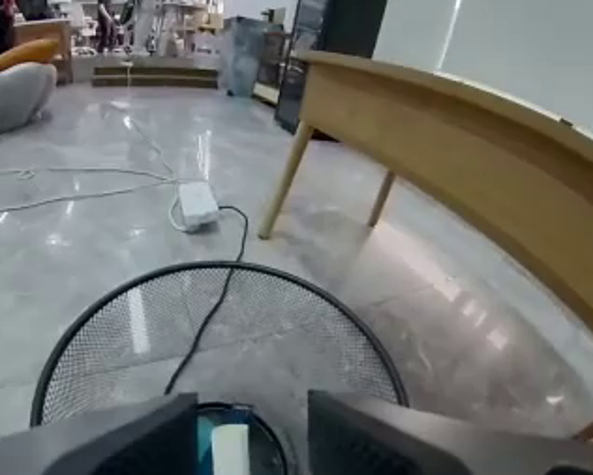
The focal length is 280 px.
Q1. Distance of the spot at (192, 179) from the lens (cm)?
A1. Around 93.3 cm.

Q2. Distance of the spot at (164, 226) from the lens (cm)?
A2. Around 67.4 cm.

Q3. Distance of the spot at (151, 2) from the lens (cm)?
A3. Around 280.1 cm.

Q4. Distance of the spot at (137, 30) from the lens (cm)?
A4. Around 297.2 cm.

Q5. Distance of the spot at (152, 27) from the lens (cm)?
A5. Around 305.9 cm.

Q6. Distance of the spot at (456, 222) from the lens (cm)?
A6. Around 118.4 cm.

